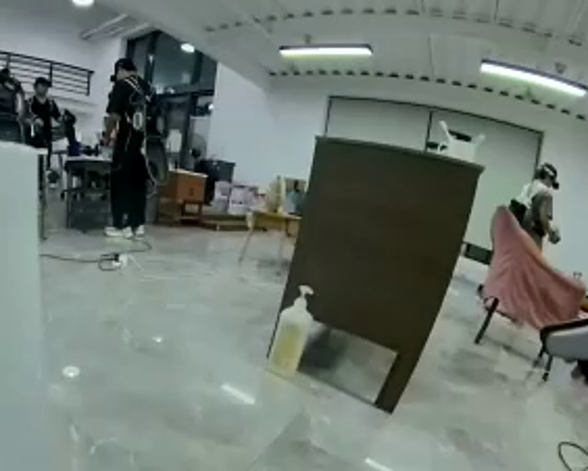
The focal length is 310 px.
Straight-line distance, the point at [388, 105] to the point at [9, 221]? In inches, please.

244.4 inches

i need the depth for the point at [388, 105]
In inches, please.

224.1 inches

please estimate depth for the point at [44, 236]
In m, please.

2.333 meters

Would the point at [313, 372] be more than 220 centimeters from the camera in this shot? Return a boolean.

False

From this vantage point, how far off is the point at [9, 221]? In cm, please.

18.7 centimeters

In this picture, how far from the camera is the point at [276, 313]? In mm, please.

1612 millimeters

